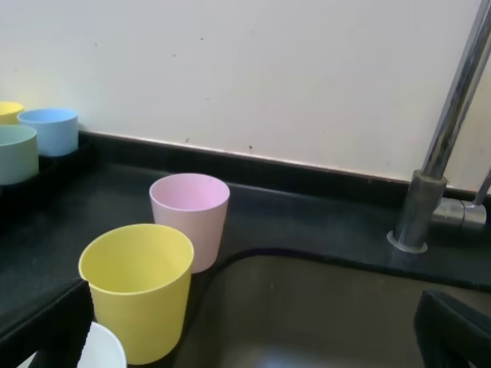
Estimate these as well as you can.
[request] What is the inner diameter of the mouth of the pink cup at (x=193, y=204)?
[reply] 6.3cm
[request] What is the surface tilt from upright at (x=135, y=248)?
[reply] 14 degrees
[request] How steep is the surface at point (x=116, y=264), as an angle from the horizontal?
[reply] 75 degrees
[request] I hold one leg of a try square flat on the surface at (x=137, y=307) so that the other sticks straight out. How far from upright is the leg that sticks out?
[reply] 88 degrees
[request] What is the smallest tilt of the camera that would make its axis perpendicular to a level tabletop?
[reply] 63 degrees
